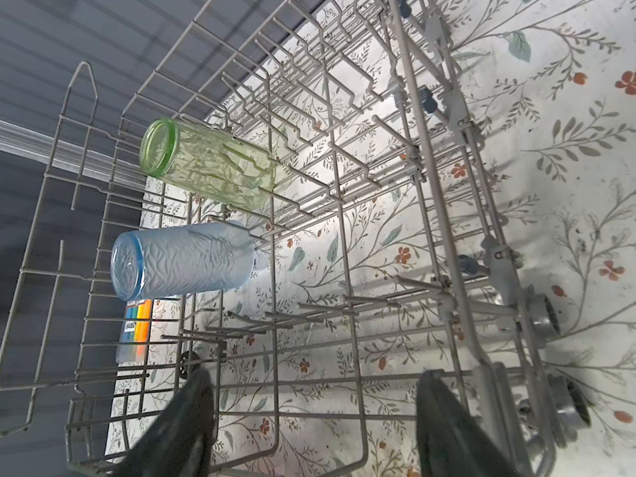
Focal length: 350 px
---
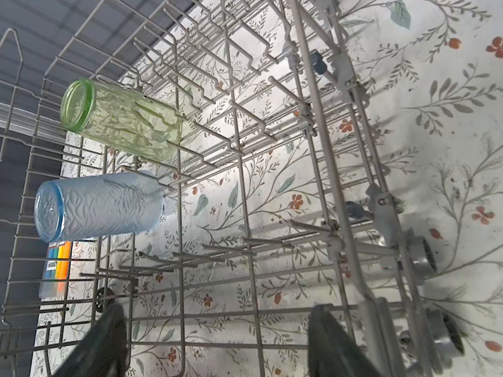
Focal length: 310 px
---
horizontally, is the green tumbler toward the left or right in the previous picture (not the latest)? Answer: left
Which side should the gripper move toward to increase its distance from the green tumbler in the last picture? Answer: right
